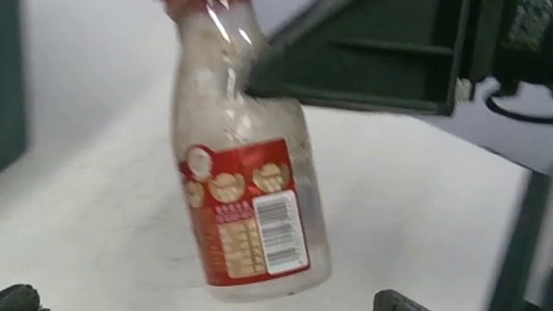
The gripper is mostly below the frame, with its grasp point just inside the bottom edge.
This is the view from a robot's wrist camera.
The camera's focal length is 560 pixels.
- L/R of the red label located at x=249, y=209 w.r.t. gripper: right
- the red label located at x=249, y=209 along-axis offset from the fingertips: 7.0 cm
